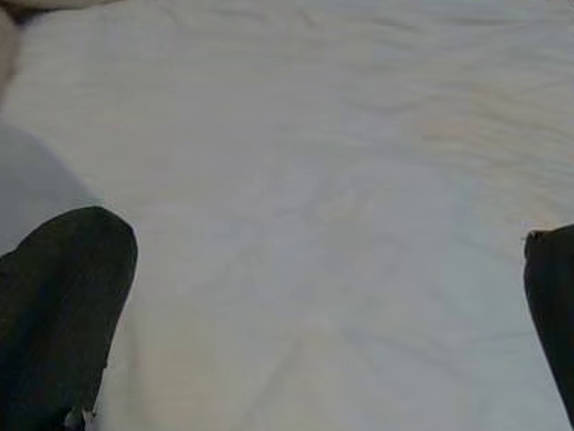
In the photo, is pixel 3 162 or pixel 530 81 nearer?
pixel 3 162

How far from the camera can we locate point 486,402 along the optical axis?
13.03 inches

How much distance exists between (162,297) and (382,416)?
17.5 centimetres

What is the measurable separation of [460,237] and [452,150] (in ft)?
0.43

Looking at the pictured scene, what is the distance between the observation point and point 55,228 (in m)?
0.09

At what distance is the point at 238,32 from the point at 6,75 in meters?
0.32

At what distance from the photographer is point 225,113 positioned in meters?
0.66

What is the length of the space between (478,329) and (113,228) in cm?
31.2

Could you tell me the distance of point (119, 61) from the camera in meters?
0.83

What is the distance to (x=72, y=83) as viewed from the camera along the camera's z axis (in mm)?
796

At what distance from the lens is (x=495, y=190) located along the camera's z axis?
1.616ft

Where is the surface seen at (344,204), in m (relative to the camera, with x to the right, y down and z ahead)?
(0.045, -0.009, 0.498)

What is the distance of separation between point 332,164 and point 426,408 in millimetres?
267

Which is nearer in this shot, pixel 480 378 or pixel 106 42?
pixel 480 378

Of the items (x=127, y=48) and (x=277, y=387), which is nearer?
(x=277, y=387)

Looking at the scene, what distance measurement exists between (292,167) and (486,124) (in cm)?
18.8

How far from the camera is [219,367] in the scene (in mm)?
373

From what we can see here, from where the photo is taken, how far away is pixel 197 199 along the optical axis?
0.53 metres

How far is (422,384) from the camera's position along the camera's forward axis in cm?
34.5

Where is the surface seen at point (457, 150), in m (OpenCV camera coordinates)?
(0.149, -0.057, 0.550)

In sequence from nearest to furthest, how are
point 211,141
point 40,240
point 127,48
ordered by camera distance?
1. point 40,240
2. point 211,141
3. point 127,48

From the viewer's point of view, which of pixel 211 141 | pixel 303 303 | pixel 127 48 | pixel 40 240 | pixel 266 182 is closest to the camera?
pixel 40 240

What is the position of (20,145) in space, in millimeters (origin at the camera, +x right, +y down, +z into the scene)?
(-177, -46, 412)
